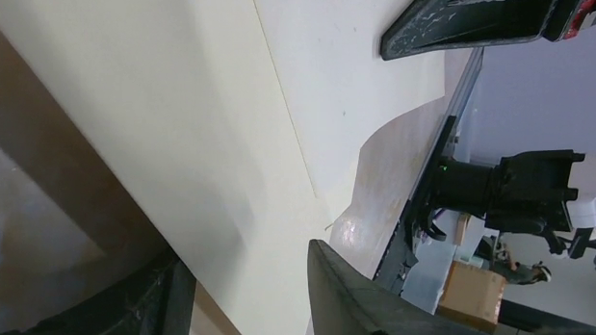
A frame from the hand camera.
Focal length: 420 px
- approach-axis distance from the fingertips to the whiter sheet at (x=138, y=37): 0.02 metres.
